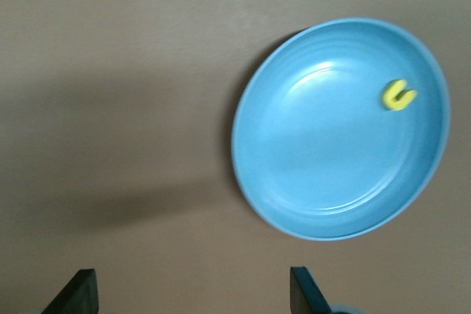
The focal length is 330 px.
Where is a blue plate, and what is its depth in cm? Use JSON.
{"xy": [324, 169], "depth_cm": 31.2}
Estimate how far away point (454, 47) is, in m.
0.300
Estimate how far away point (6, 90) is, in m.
0.261
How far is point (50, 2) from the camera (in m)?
0.248
